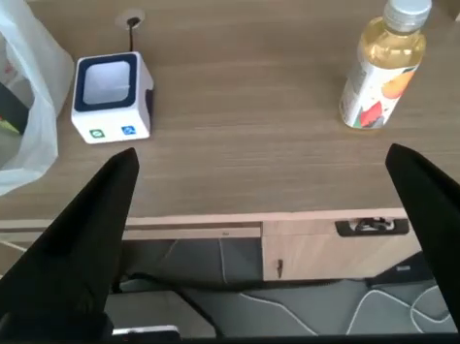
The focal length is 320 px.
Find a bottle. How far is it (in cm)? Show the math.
Location: (393, 43)
Edge pixels: (357, 52), (413, 71)
Size in pixels = sqrt((413 - 357)^2 + (71 - 52)^2) = 59 px
Real size: about 6.2 cm
Depth = focal length * real size / size in pixels = 320 * 6.2 / 59 = 33.6 cm
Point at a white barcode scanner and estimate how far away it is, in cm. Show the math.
Location: (115, 85)
Edge pixels: (76, 80), (152, 80)
Size in pixels = 152 - 76 = 76 px
Real size: about 10.7 cm
Depth = focal length * real size / size in pixels = 320 * 10.7 / 76 = 45.1 cm
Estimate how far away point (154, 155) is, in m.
0.453
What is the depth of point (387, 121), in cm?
45.5
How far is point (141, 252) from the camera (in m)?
1.115
